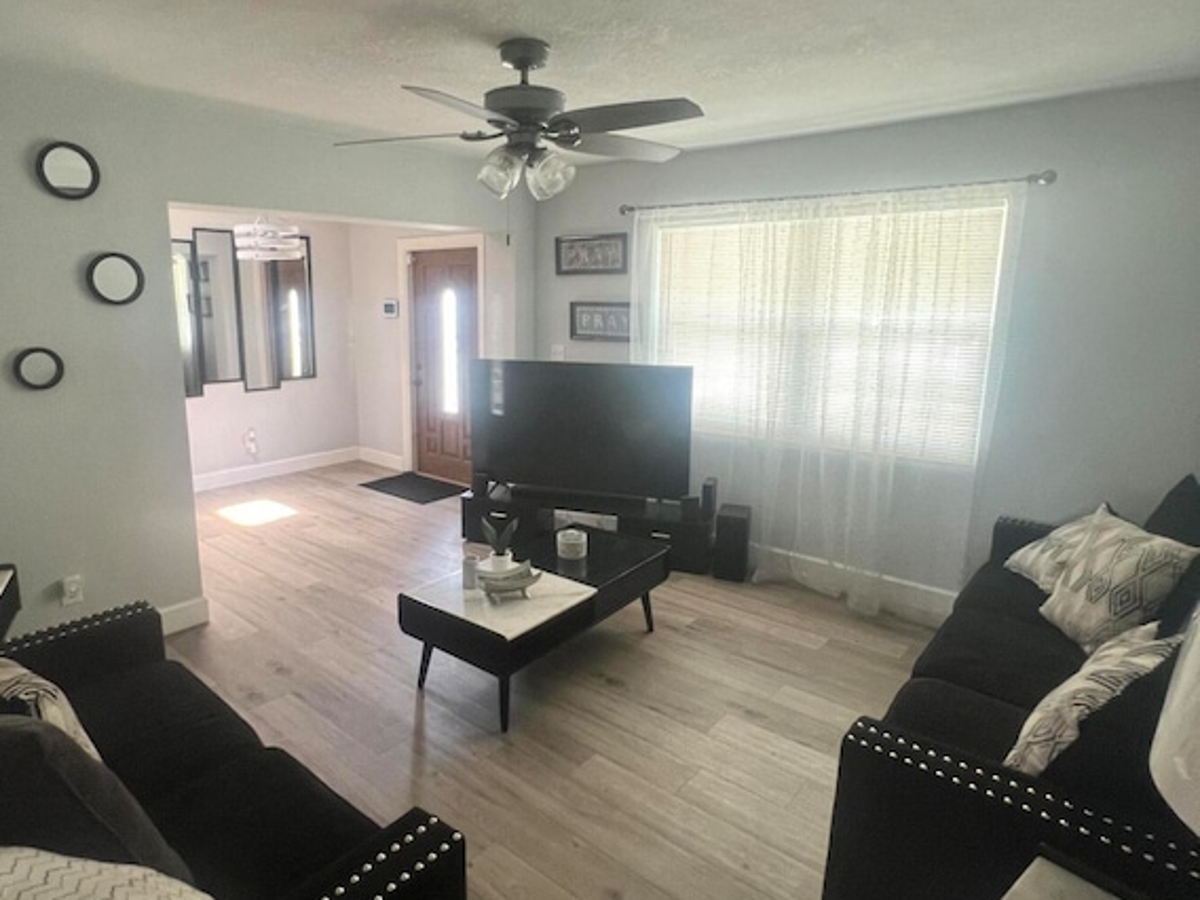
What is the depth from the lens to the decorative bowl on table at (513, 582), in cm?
282.0
